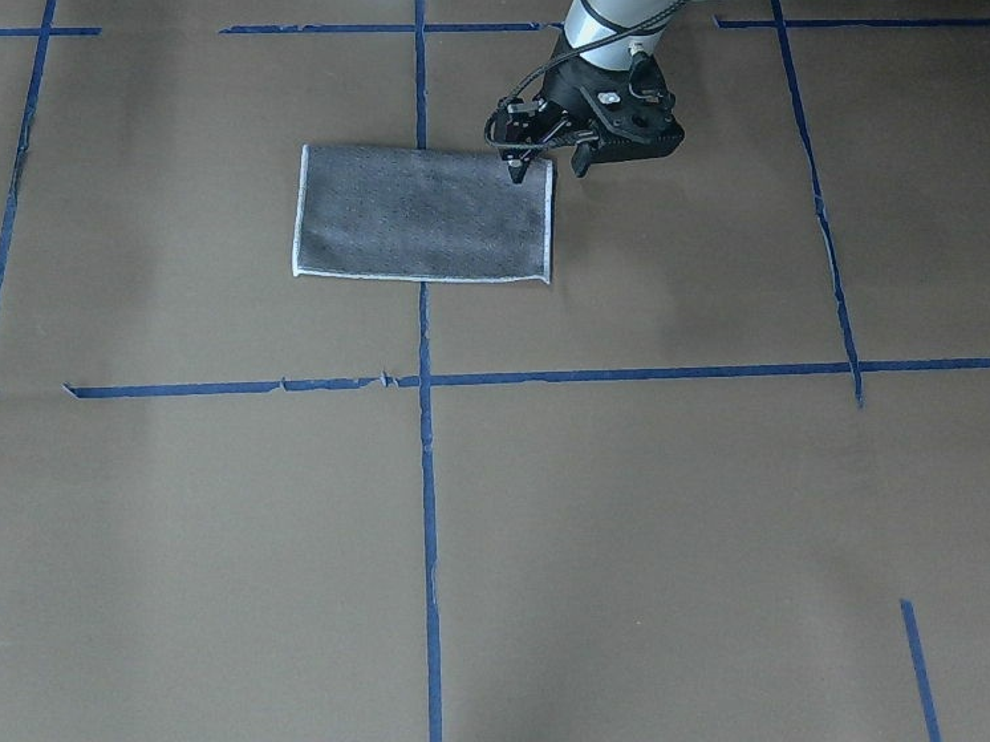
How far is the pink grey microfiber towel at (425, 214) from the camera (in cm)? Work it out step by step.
Opposite edges: (297, 209), (553, 218)
Physical size ≈ 24.9 cm
Apparent size = √((553 - 297)² + (218 - 209)²) = 256 px
Focal length ≈ 920 px
Distance = focal length × physical size / apparent size = 920 × 24.9 / 256 = 89.5 cm
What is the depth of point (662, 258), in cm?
89.3
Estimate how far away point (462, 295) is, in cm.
87.2
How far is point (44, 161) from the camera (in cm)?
91.0
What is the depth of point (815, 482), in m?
0.811
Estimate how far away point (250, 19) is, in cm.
98.9
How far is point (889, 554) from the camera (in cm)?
78.6
